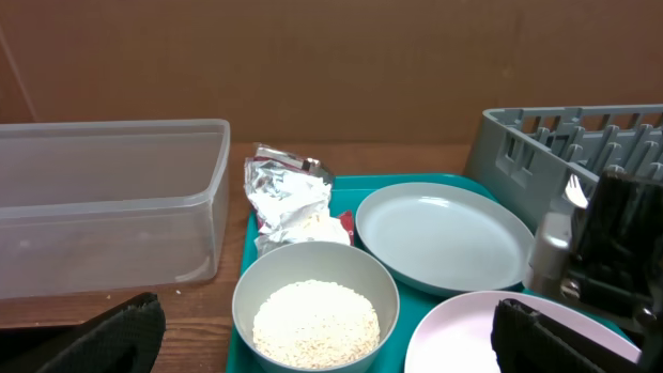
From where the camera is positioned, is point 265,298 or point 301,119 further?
point 301,119

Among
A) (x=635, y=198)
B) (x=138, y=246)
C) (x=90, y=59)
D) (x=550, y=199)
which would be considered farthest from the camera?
(x=90, y=59)

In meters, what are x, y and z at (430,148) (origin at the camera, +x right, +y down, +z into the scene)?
(0.174, -0.068, 0.614)

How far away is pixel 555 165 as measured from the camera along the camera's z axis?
355mm

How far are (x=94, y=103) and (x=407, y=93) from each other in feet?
1.75

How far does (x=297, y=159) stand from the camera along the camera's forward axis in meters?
0.40

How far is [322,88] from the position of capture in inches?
22.92

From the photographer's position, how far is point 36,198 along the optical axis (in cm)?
41.3

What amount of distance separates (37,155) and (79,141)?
51 millimetres

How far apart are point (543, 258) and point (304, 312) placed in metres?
0.20

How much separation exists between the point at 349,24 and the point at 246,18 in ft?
0.52

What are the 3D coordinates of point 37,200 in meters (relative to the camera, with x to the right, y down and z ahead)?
(-0.355, 0.017, 0.414)

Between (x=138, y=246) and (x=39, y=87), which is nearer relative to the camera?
(x=138, y=246)

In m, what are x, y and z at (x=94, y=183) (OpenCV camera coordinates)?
(-0.288, -0.004, 0.417)

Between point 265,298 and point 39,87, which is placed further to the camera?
point 39,87

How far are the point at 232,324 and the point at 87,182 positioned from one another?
0.915 ft

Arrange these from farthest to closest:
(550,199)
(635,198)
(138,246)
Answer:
(550,199)
(138,246)
(635,198)

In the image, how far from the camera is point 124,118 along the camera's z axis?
59.9cm

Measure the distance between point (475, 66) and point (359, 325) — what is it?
1.603 ft

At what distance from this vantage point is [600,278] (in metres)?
0.11

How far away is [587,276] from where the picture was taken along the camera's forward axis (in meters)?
0.11

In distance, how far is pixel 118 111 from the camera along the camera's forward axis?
0.59 m

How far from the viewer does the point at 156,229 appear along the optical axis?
0.27 m
